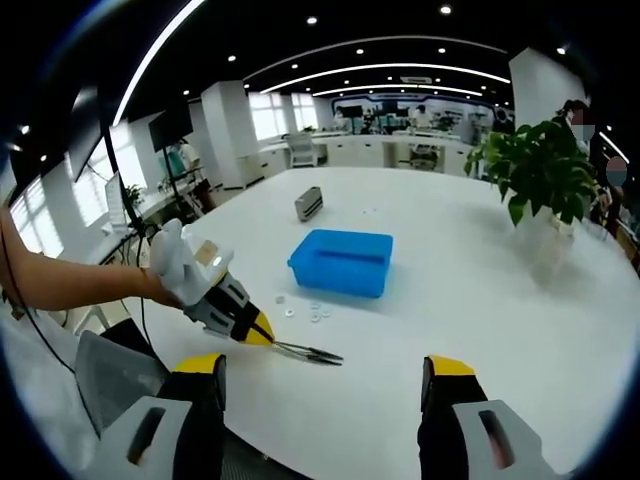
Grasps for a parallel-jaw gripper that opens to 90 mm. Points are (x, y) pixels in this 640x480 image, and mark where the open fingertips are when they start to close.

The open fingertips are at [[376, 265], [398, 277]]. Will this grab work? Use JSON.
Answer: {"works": true}

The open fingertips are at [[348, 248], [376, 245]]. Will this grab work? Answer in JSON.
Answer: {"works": false, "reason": "finger_hits_object"}

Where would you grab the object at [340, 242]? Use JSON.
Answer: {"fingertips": [[374, 262], [403, 269]]}

